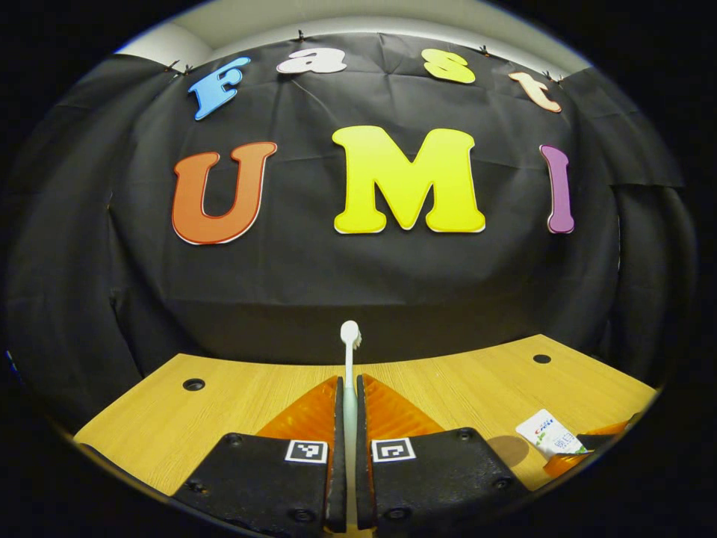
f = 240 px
Query: depth of the desktop seen at x=213, y=411
Give it in cm. Return JSON.
Result: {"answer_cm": 28.2}
Query: Distance from camera to point x=459, y=317: does it exceed 100 centimeters? Return JSON.
Result: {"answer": false}
Query: Which has the larger distance to the camera, point x=357, y=246 or point x=275, y=400? Return JSON.
Result: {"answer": "point x=357, y=246"}
